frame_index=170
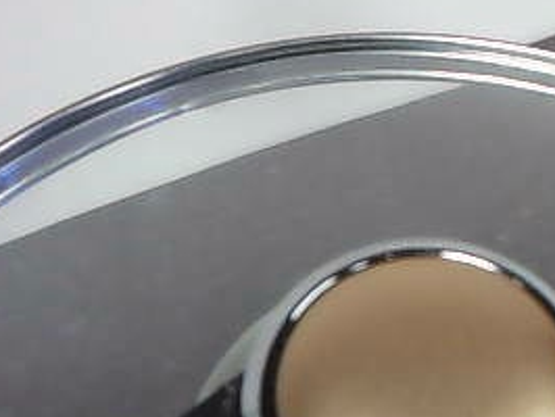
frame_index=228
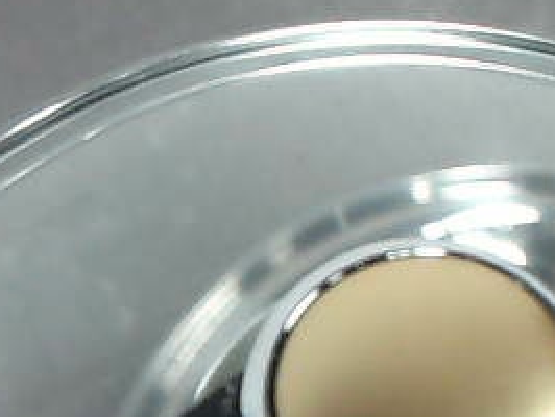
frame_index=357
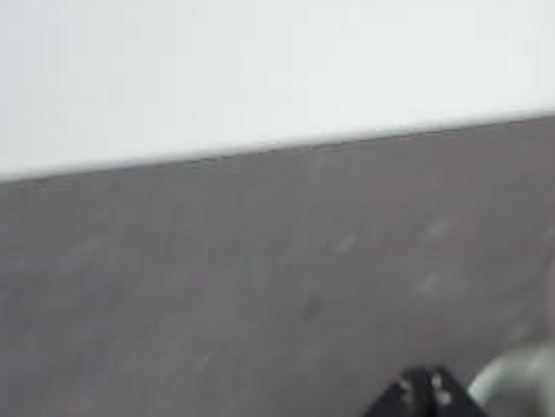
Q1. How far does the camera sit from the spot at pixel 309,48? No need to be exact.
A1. 0.81 metres

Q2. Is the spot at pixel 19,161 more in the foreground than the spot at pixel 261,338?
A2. Nope

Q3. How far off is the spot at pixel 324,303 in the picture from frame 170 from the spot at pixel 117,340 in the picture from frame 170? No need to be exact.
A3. 0.65 metres

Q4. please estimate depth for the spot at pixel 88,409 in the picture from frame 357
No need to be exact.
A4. 0.54 metres

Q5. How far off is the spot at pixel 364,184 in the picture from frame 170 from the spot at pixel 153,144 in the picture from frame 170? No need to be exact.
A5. 0.20 metres

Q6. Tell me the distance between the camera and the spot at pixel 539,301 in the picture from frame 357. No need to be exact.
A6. 0.56 metres

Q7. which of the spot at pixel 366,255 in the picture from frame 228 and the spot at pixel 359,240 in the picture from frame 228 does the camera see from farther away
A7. The spot at pixel 359,240 in the picture from frame 228

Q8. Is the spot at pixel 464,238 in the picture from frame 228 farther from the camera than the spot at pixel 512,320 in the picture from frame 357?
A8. Nope

